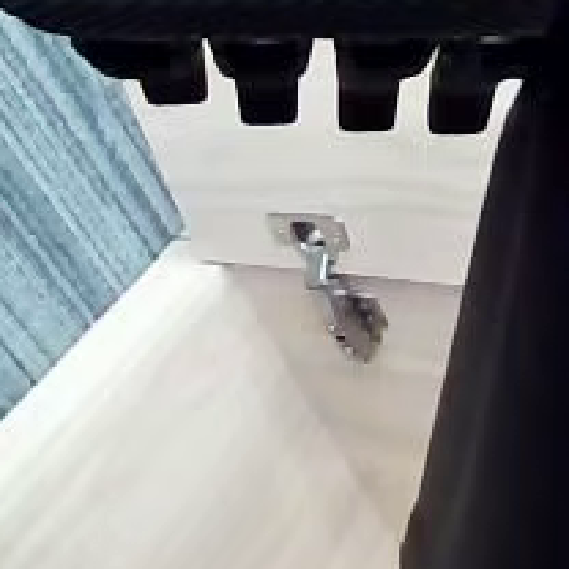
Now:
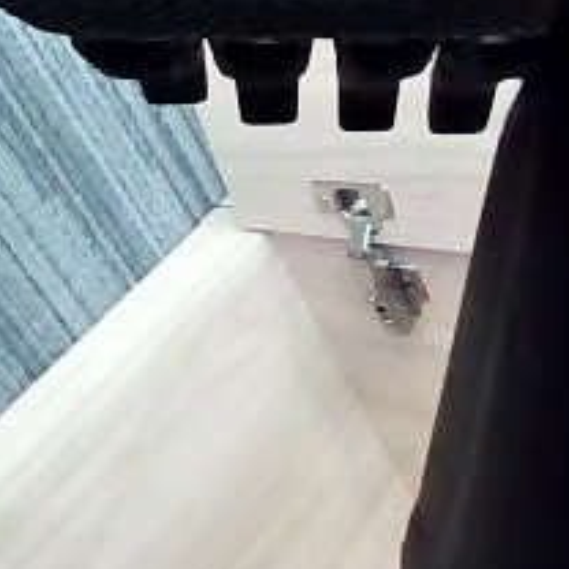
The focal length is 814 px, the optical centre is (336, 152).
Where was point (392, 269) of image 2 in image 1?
[350, 298]
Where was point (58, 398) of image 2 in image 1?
[19, 441]
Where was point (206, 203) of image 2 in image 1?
[164, 237]
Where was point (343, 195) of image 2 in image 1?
[298, 227]
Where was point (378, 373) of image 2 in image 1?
[342, 400]
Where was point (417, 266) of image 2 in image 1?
[374, 295]
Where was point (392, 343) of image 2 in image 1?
[354, 370]
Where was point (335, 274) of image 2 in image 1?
[294, 304]
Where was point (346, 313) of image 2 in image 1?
[307, 342]
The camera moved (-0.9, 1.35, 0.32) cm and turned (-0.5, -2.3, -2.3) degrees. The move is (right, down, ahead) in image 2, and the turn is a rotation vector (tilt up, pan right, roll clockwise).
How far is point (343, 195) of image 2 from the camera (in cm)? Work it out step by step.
Match in image 1: (298, 227)
Lens distortion: small
With the camera's turn undone = (298, 227) rotated by (0.5, 2.3, 2.3) degrees = (328, 219)
Disparity in y = 219 − 195 = 24 px
Pixels from centre = 219 − 152 = 67 px
Depth = (focal length × move down − pixels from centre × move ahead) / disparity = (814 × 1.35 − 67 × 0.32) / 24 = (1098.9 − 21.44) / 24 = 1077.46 / 24 = 44.9 cm
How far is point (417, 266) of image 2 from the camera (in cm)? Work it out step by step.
Match in image 1: (374, 295)
Lens distortion: small
With the camera's turn undone = (374, 295) rotated by (0.5, 2.3, 2.3) degrees = (401, 290)
Disparity in y = 290 − 266 = 24 px
Pixels from centre = 290 − 152 = 138 px
Depth = (focal length × move down − pixels from centre × move ahead) / disparity = (814 × 1.35 − 138 × 0.32) / 24 = (1098.9 − 44.16) / 24 = 1054.74 / 24 = 43.9 cm
